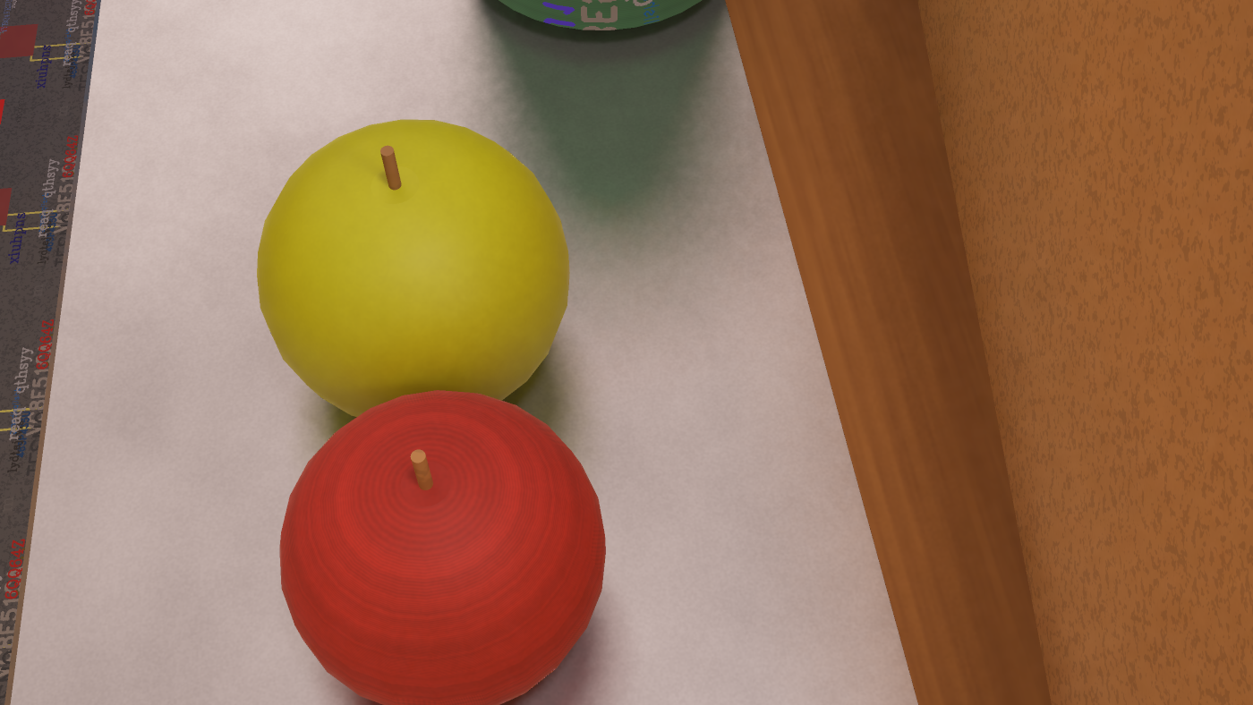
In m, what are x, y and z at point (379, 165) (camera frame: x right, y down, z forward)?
(-0.048, -0.036, 0.278)

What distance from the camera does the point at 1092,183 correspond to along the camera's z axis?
0.248 meters

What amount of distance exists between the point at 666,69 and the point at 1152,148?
171mm

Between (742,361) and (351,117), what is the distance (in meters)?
0.121

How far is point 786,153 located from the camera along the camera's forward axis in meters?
0.355

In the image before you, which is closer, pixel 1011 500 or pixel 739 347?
pixel 1011 500

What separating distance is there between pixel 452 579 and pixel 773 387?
0.105m

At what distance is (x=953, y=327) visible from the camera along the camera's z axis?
32.8 cm

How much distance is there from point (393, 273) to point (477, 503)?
5.1 cm

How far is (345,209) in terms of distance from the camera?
274mm

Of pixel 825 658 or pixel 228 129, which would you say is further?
pixel 228 129

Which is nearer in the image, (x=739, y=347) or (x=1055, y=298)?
(x=1055, y=298)

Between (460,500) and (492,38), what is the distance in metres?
0.171

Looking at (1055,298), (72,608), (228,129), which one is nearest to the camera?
(1055,298)

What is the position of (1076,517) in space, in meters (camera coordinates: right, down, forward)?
(0.082, 0.030, 0.262)

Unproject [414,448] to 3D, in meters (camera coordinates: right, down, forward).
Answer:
(-0.037, 0.017, 0.250)

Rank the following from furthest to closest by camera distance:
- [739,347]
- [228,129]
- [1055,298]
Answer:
[228,129], [739,347], [1055,298]

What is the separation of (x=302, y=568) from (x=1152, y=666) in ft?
0.466

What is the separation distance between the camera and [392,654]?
0.243m

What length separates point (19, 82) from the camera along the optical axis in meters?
1.559

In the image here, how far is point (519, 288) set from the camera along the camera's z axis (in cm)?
27.9

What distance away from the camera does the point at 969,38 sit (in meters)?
0.329

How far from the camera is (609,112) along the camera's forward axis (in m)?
0.363
